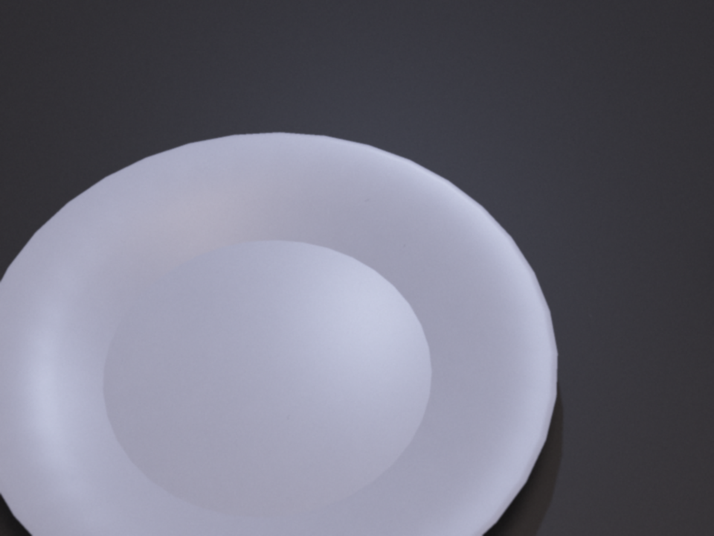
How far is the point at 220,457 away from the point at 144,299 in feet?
0.277

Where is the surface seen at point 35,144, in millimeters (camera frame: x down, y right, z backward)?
(-57, -149, -688)

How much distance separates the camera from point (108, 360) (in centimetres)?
61.1

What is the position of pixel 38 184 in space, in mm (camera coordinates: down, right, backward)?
(-38, -144, -674)

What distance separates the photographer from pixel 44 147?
27.06 inches

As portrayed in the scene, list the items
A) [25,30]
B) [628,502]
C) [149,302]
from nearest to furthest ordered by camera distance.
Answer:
[628,502], [149,302], [25,30]

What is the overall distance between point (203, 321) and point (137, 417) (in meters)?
0.052

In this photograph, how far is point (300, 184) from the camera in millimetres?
657

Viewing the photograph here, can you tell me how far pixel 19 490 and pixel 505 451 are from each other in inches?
7.28

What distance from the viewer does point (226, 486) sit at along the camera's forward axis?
57.6 cm

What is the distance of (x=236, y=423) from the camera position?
1.946ft

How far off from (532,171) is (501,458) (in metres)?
0.161

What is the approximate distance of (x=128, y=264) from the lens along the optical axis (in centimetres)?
63.6

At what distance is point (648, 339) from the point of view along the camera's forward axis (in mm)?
621

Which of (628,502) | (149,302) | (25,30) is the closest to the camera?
(628,502)

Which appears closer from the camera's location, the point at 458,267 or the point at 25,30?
the point at 458,267

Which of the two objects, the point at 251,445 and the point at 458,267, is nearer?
the point at 251,445

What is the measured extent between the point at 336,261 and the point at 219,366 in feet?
0.235

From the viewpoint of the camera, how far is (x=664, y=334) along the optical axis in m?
0.623

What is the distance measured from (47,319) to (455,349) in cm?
16.9

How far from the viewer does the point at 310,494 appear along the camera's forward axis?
1.883 feet

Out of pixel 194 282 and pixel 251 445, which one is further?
pixel 194 282

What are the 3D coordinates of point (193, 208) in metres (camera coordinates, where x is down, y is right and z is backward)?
(-0.026, -0.072, -0.651)
